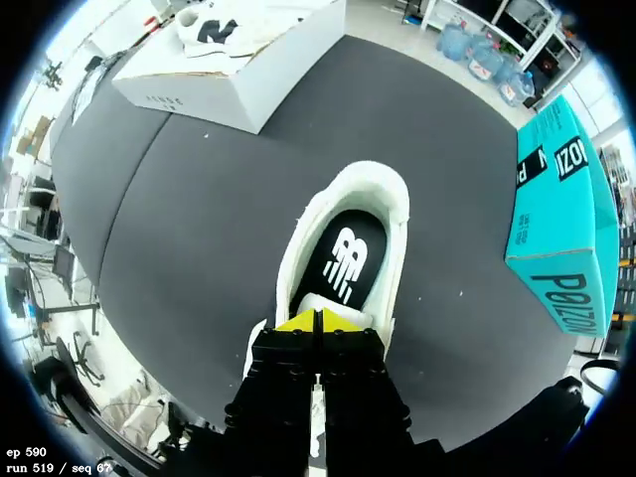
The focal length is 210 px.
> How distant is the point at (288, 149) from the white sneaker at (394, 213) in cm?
16.4 centimeters.
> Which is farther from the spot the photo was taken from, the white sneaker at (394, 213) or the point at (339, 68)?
The point at (339, 68).
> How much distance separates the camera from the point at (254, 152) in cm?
23.6 centimeters.
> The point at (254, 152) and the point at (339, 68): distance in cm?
19.6 centimeters.
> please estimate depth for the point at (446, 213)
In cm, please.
22.2 centimeters.
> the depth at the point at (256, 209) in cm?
22.7 centimeters.
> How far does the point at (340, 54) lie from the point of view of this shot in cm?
25.9 centimeters.
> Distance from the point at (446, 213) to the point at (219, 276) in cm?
27.9 centimeters.
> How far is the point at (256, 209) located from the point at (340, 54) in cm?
30.0 centimeters.
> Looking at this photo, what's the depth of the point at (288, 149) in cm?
23.5 centimeters.
